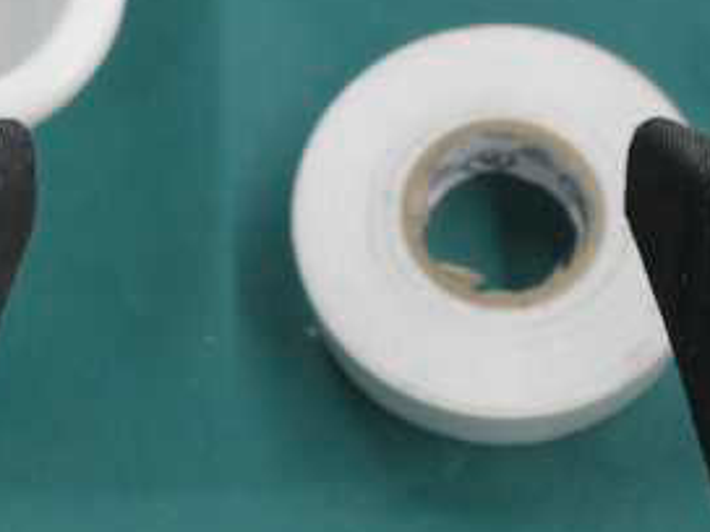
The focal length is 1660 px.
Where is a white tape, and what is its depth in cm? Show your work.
Location: (531, 105)
Edge pixels: (473, 439), (491, 27)
Apparent size = √((491 − 473)² + (439 − 27)²) = 412 px
True size ≈ 7.7 cm
Distance = focal length × true size ÷ apparent size = 1660 × 7.7 ÷ 412 = 31.0 cm
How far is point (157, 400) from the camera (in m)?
0.307
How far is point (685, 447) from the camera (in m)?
0.297
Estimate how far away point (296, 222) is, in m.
0.301
